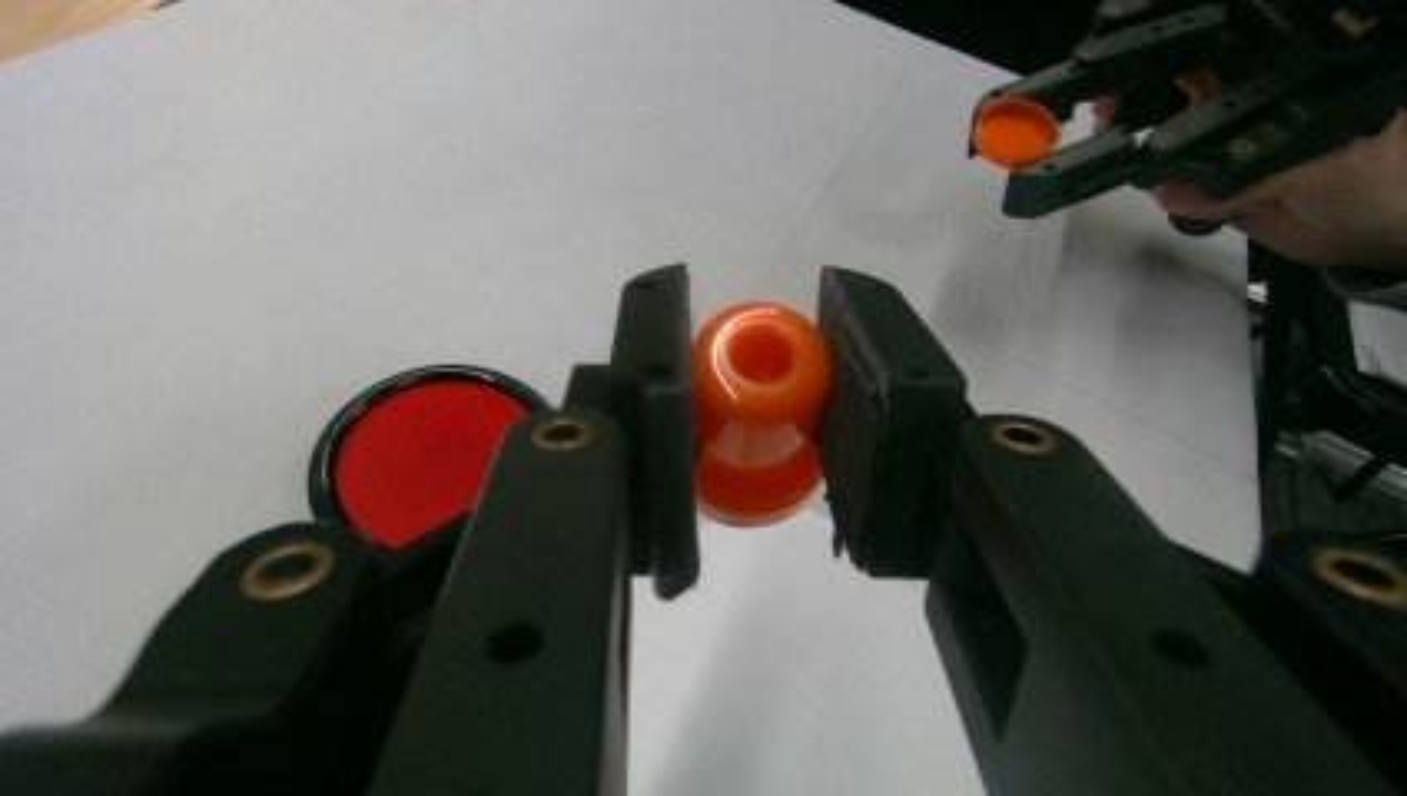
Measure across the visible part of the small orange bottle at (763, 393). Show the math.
Real size ≈ 3.1 cm
Edge pixels: (763, 303), (763, 522)
Size in the image = 522 - 303 = 219 px
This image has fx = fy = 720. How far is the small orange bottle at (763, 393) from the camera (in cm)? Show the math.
Depth = focal length * real size / size in the image = 720 * 3.1 / 219 = 10.2 cm
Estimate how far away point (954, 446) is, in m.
0.079
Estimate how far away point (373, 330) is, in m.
0.234
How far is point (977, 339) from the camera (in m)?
0.287
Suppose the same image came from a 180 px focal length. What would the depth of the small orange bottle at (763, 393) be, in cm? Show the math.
Depth = focal length * real size / size in the image = 180 * 3.1 / 219 = 2.5 cm
